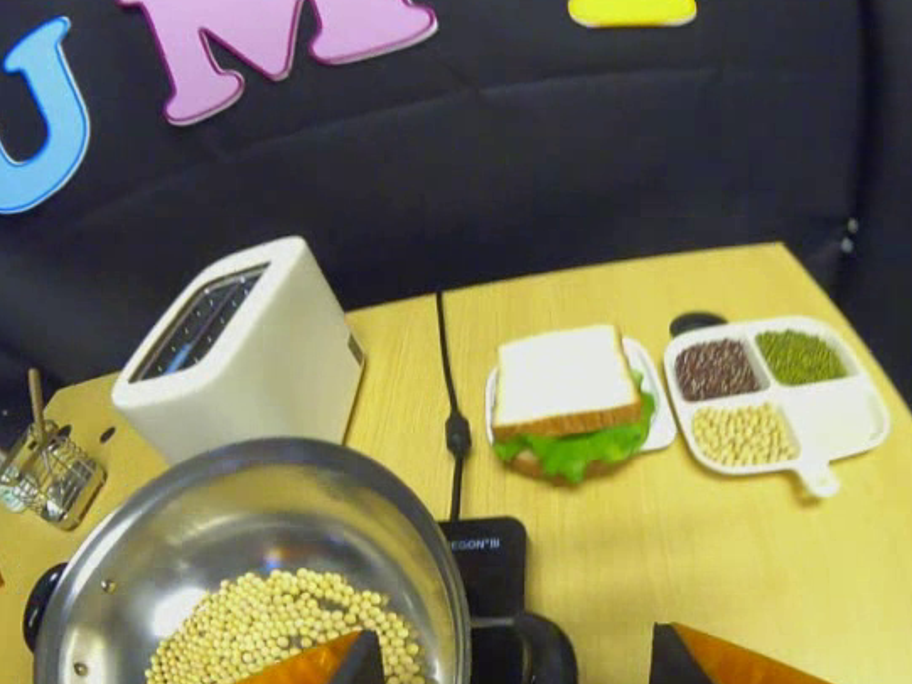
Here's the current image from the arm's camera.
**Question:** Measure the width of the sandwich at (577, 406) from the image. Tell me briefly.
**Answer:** About 10.8 cm, judging by the image.

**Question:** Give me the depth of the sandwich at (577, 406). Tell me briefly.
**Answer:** Looks like 34.4 cm.

